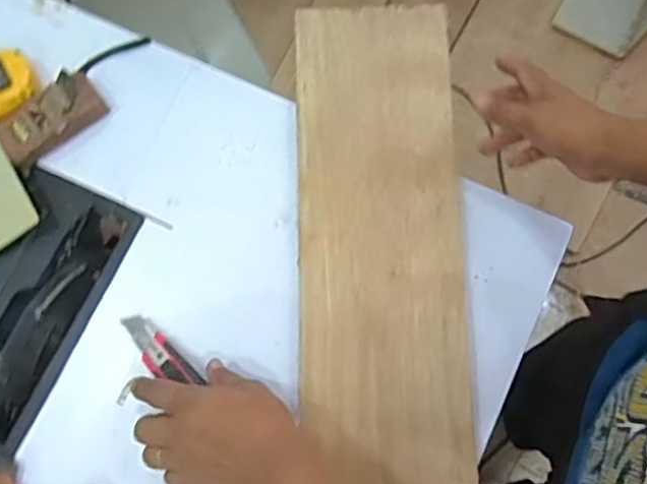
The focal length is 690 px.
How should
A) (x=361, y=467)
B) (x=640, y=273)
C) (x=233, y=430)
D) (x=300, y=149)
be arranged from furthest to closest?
(x=640, y=273)
(x=300, y=149)
(x=361, y=467)
(x=233, y=430)

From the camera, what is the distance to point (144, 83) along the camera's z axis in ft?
2.30

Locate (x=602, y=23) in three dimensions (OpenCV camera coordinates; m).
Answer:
(0.689, -0.538, 1.665)

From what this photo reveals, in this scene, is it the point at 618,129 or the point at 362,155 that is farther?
the point at 362,155

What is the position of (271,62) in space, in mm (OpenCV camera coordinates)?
(-117, -404, 1543)

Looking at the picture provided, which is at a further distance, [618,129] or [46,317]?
[46,317]

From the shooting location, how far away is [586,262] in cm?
145.3

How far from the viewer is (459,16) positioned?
166.0cm

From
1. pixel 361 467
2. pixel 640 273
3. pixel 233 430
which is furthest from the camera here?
pixel 640 273

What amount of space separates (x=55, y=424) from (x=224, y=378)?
0.576 ft

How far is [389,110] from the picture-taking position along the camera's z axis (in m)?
0.66

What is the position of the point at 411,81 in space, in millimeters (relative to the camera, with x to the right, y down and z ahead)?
(86, -156, 662)

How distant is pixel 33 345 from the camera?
61.7 cm

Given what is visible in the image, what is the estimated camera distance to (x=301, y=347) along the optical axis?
2.045 ft

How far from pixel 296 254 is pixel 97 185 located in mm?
208

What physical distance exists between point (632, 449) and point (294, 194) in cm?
39.5

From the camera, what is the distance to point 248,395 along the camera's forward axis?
544mm

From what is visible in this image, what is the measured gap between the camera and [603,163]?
555 millimetres

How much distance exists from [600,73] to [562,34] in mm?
130

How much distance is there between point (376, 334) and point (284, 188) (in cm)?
16.9

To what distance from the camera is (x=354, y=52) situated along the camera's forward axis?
0.67 meters

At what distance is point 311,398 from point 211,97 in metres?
0.32

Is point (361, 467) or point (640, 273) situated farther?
point (640, 273)
